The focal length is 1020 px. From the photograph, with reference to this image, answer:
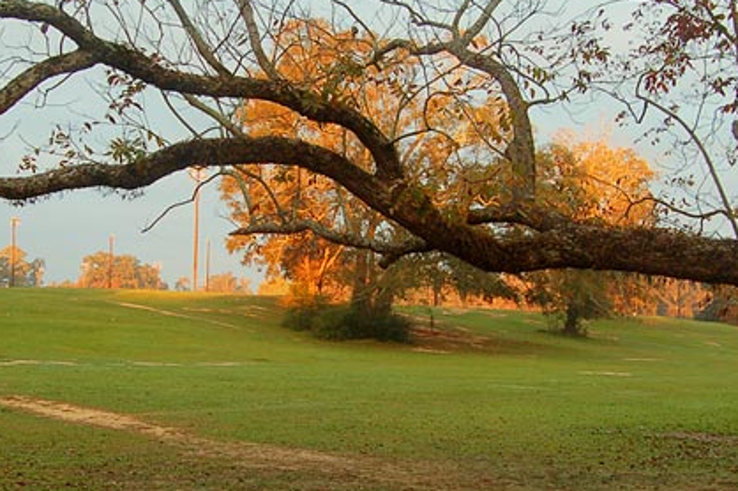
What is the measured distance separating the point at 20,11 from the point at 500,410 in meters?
15.7

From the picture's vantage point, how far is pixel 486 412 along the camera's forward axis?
21.2m

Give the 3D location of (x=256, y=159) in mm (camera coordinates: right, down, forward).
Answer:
(-985, -749, 8925)

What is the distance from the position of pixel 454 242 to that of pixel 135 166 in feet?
9.56

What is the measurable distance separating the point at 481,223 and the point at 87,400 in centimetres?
1472

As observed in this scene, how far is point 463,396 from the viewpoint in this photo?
25.1 m

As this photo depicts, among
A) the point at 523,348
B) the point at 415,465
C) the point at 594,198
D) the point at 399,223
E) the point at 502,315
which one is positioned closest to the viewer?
the point at 399,223

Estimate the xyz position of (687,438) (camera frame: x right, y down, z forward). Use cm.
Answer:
(534, 325, 1748)

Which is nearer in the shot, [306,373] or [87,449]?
[87,449]

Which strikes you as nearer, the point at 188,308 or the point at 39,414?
the point at 39,414

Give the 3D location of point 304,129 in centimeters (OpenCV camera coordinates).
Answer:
(-197, -352, 3108)

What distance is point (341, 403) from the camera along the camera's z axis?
22174 millimetres

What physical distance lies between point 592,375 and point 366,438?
68.3ft

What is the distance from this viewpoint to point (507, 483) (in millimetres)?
12512

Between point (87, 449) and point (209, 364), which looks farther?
point (209, 364)

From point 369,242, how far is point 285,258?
36312 millimetres

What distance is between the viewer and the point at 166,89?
28.9 feet

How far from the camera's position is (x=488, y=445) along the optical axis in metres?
16.0

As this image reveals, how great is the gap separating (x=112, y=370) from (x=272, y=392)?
803 centimetres

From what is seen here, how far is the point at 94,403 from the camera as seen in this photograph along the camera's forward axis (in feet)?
69.4

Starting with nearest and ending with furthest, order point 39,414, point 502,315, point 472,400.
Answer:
point 39,414
point 472,400
point 502,315

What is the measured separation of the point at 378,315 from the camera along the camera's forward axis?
1970 inches

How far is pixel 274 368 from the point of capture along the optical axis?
3353cm
